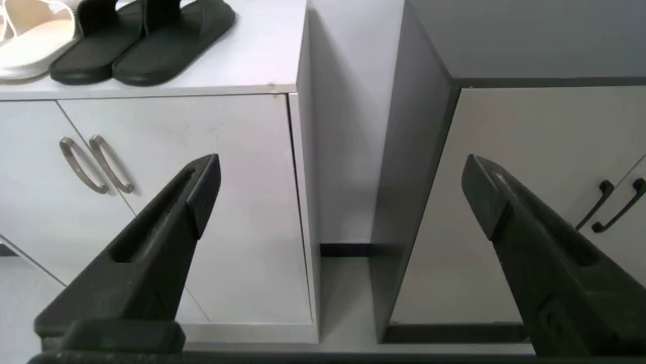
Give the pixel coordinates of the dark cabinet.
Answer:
(525,40)

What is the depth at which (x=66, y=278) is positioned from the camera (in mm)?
639

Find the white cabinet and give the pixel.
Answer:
(247, 192)

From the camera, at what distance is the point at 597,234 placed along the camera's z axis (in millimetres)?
528

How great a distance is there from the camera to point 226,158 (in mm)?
426

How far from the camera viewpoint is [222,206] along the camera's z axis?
1.629ft

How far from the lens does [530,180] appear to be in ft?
1.456
